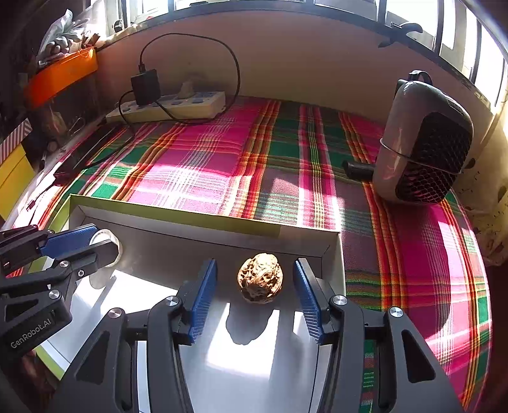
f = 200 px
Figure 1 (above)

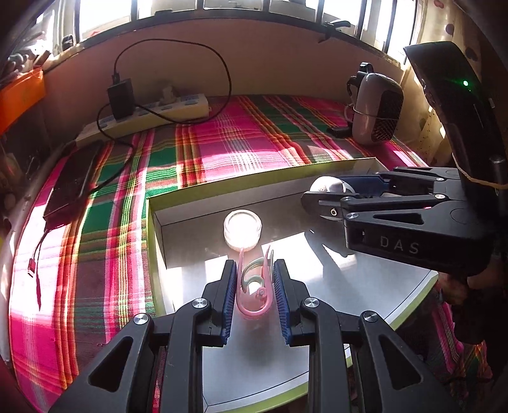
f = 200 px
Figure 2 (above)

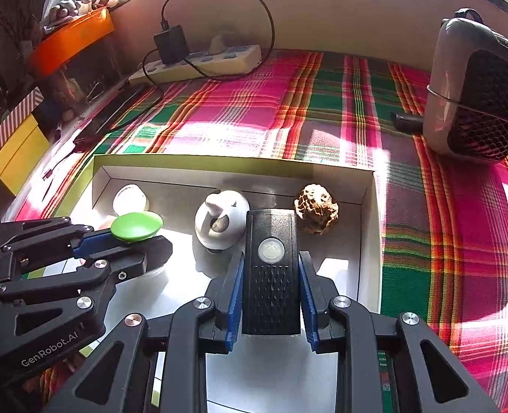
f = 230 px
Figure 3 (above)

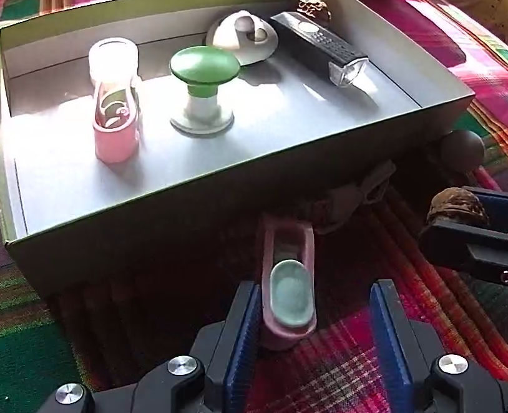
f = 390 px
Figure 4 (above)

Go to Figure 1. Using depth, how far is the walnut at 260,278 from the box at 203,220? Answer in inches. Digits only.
2.1

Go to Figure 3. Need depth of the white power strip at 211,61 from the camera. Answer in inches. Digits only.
11.7

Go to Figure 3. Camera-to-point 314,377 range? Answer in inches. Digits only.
3.7

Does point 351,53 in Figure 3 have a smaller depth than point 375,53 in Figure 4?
nope

